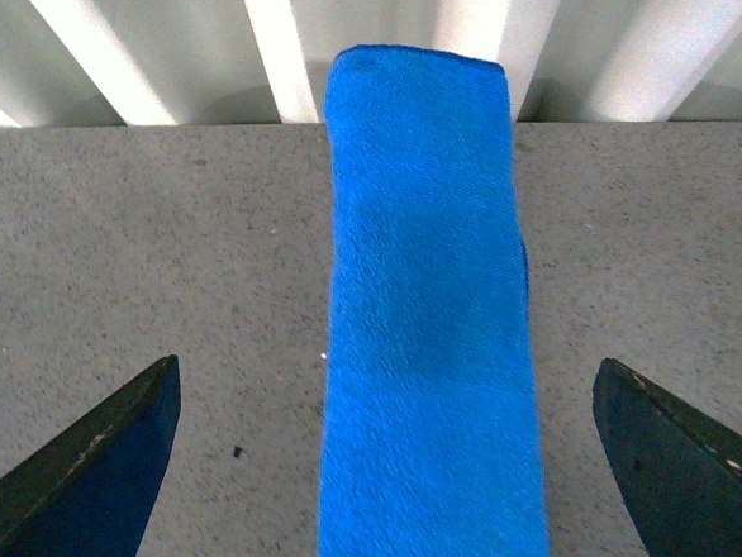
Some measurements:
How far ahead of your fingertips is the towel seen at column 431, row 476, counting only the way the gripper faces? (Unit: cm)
6.1 centimeters
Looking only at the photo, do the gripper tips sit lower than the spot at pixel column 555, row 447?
no
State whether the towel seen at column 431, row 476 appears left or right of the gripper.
right
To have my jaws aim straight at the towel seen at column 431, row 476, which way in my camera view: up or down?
down
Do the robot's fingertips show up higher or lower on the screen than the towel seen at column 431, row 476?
higher
